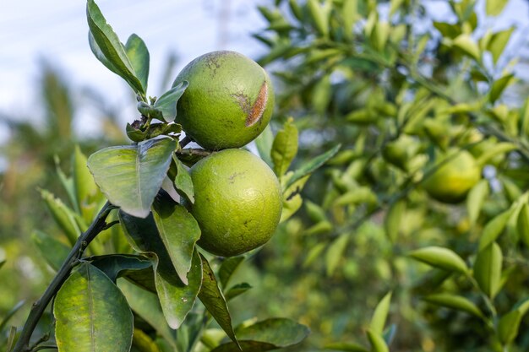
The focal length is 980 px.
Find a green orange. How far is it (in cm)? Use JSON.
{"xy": [235, 202], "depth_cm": 60.4}
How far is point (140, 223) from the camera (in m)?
0.597
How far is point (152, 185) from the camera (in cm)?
53.9
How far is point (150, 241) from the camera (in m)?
0.594
